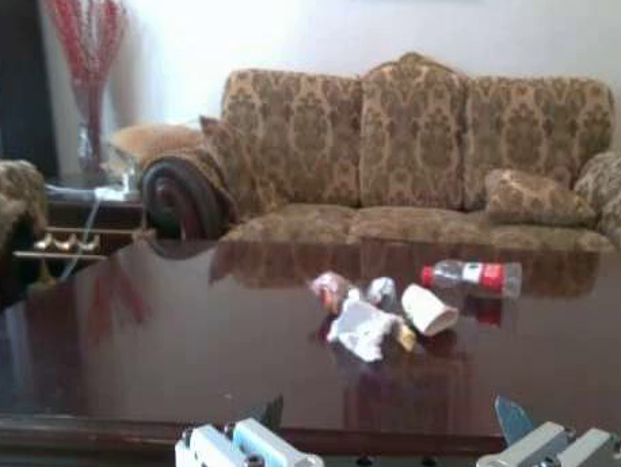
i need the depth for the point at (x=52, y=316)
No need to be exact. Depth: 95 cm.
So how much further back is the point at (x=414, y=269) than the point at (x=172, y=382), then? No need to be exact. Looks like 43 cm.
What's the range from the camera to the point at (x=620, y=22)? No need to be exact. Around 232 cm.
